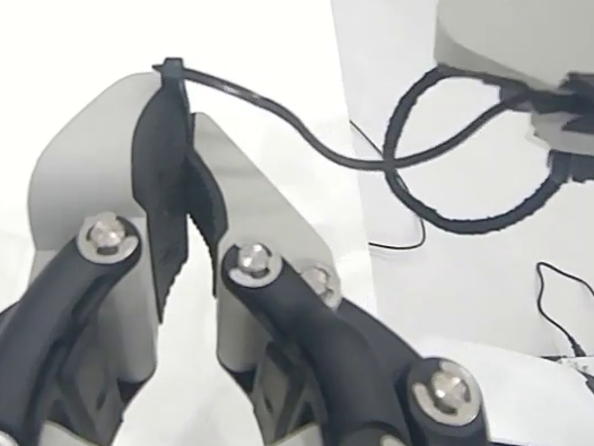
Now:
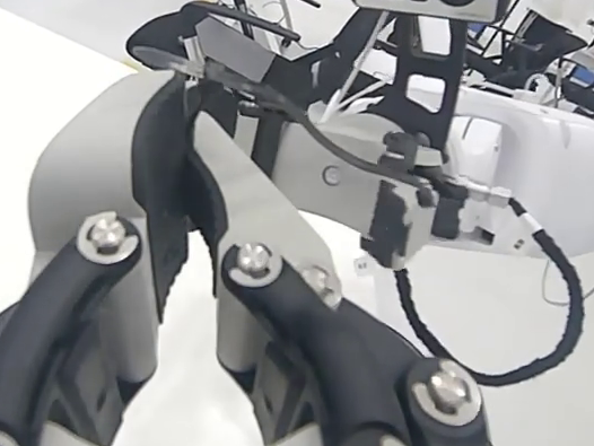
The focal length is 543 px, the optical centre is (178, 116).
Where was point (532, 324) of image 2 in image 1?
[456, 98]
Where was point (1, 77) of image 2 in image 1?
out of view
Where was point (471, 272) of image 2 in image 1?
[405, 52]
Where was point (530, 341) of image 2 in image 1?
[452, 113]
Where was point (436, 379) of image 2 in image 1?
on the gripper
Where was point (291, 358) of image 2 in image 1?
on the gripper
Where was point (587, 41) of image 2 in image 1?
out of view
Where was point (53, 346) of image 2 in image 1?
on the gripper
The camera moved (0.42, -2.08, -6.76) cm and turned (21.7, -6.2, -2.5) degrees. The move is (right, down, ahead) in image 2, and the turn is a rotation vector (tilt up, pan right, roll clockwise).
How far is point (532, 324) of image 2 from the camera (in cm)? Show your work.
Same point in image 1: (456, 98)
Lens distortion: too large to triangulate
Depth by eye: about 176.1 cm
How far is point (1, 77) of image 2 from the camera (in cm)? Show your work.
Same point in image 1: out of view, so can't triangulate
Depth by eye: about 63.2 cm
